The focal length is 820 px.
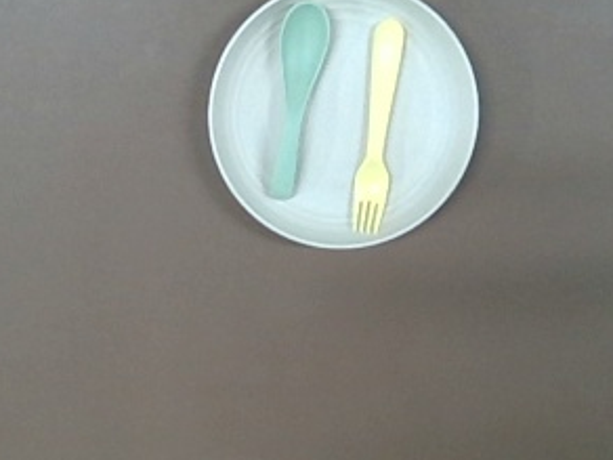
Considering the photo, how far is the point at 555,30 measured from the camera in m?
0.622

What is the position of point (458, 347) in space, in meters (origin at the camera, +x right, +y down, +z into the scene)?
(0.122, 0.095, 0.667)

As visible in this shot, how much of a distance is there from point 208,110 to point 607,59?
304mm

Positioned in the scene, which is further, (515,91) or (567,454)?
(567,454)

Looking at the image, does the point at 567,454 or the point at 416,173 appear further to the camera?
the point at 567,454

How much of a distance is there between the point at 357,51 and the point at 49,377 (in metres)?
0.360

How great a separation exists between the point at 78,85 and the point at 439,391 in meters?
0.378

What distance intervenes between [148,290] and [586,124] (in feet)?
1.200

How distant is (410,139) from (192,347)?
0.787 feet

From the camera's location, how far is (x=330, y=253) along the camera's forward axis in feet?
2.127

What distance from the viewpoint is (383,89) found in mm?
615

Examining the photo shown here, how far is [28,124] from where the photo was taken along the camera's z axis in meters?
0.618

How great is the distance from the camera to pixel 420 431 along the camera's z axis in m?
0.680

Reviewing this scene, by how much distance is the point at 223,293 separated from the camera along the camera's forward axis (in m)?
0.651

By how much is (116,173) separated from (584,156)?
1.192ft

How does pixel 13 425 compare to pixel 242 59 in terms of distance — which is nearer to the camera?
pixel 242 59

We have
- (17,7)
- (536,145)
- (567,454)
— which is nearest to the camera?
(17,7)

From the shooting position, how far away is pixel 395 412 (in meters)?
0.676

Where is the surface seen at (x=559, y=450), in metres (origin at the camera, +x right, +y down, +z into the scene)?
(0.207, 0.181, 0.687)

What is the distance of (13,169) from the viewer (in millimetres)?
624

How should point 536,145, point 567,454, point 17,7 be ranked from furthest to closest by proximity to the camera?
point 567,454
point 536,145
point 17,7

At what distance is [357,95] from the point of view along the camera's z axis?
2.046ft

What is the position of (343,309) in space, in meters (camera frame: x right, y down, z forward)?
(0.028, 0.064, 0.658)
